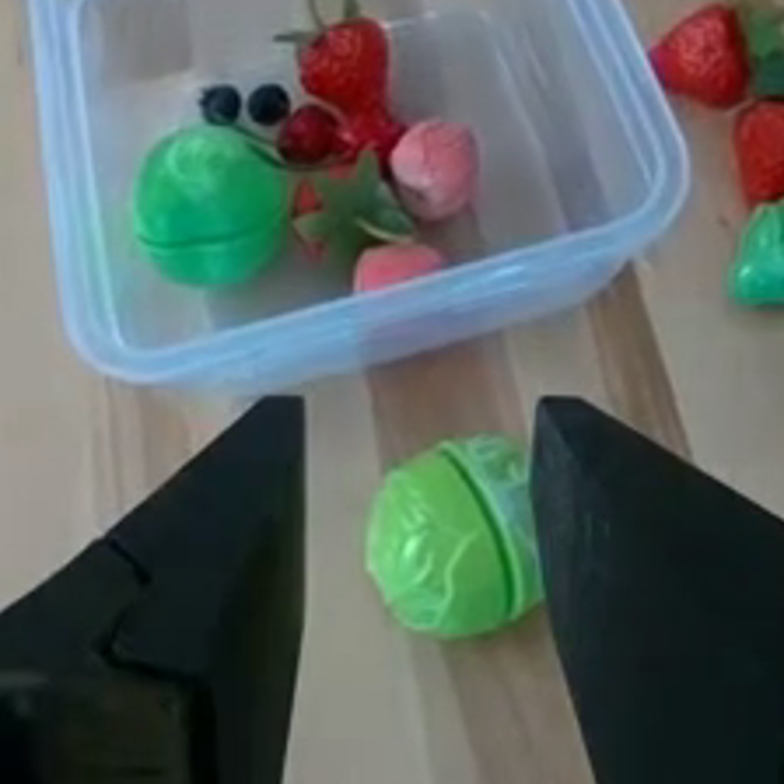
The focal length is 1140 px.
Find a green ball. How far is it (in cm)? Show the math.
Position in the image: (449, 516)
Edges: (438, 444), (461, 635)
Size in pixels = √((461 - 438)² + (635 - 444)²) = 192 px
Actual size ≈ 4.9 cm
Distance = focal length · actual size / size in pixels = 1140 · 4.9 / 192 = 29.1 cm
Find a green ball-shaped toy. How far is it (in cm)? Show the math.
Position in the image: (208, 190)
Edges: (211, 127), (211, 285)
Size in pixels = 285 - 127 = 158 px
Actual size ≈ 4.8 cm
Distance = focal length · actual size / size in pixels = 1140 · 4.8 / 158 = 34.6 cm
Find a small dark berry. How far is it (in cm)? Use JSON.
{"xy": [232, 96], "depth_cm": 39.8}
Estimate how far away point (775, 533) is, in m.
0.076
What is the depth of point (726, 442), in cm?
32.4
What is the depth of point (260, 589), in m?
0.074
